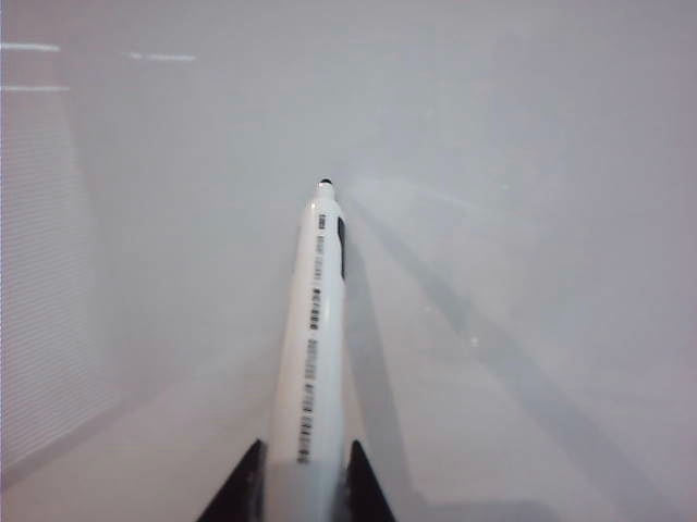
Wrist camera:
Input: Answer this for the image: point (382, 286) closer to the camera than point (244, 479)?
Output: no
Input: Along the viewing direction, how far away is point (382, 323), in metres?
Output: 0.188
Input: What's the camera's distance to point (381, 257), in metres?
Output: 0.183
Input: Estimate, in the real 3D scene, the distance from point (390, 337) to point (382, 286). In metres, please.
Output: 0.020
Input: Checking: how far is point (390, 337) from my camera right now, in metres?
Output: 0.189
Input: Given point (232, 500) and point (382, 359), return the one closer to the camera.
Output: point (232, 500)
